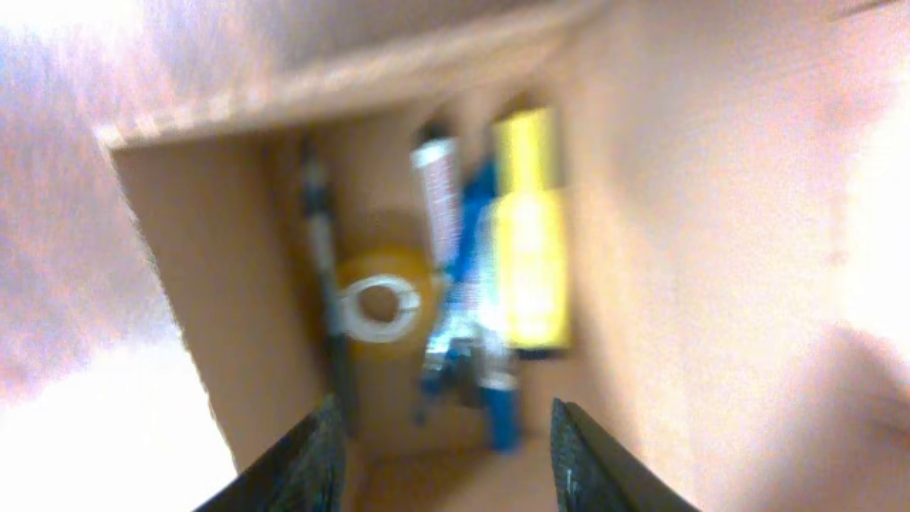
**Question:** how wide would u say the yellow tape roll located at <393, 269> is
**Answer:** Approx. 4.7 cm.

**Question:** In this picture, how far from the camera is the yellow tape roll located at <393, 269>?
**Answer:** Approx. 22.3 cm.

